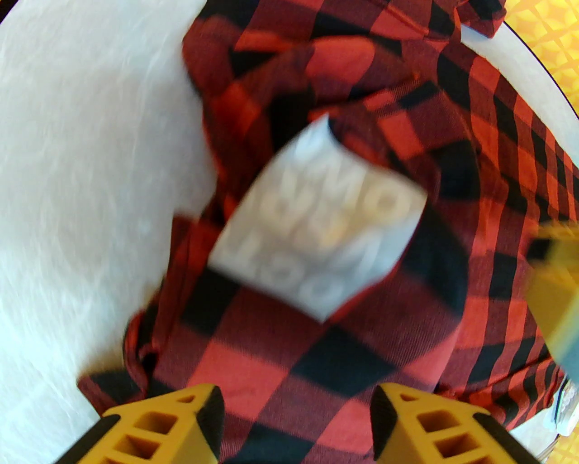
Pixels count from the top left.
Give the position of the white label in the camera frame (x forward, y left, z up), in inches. [3.7, -0.3, 0.2]
